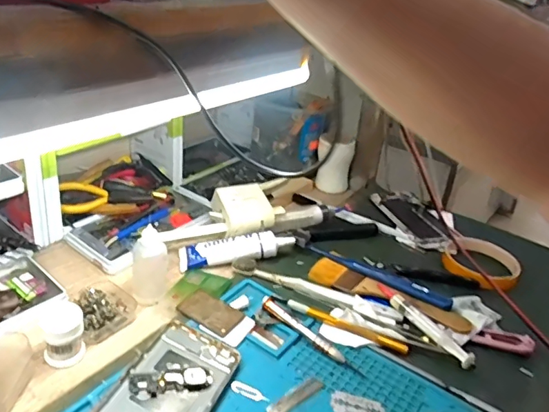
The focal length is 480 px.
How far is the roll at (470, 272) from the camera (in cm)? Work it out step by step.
Endpoints: (444, 251), (515, 286)
Physical size ≈ 9.5 cm
Apparent size = √((515 − 444)² + (286 − 251)²) = 79 px
Distance from the camera = focal length × physical size / apparent size = 480 × 9.5 / 79 = 57.7 cm
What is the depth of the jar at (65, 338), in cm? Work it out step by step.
Endpoints: (60, 301), (67, 367)
Physical size ≈ 6.0 cm
Apparent size = √((67 − 60)² + (367 − 301)²) = 66 px
Distance from the camera = focal length × physical size / apparent size = 480 × 6.0 / 66 = 43.6 cm
